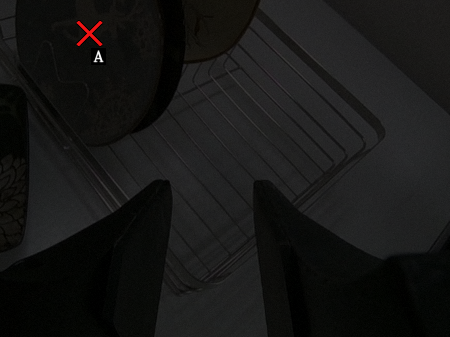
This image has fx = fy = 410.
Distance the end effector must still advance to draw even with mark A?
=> About 0.251 metres.
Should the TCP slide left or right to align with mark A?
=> Left.
